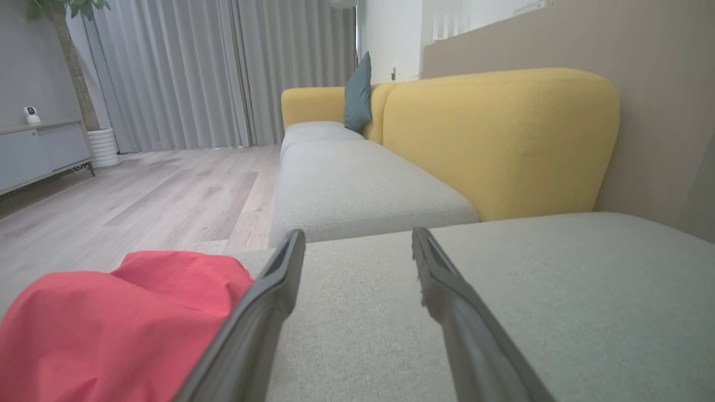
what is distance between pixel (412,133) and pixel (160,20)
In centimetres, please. I get 339.4 centimetres.
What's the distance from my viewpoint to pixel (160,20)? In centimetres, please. The camera is 284.9 centimetres from pixel (160,20).
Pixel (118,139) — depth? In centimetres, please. About 319.0 centimetres from the camera.
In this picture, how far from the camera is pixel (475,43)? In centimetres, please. The depth is 122.8 centimetres.
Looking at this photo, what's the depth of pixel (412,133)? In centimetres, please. That's 122.0 centimetres.
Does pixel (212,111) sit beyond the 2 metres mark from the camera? Yes
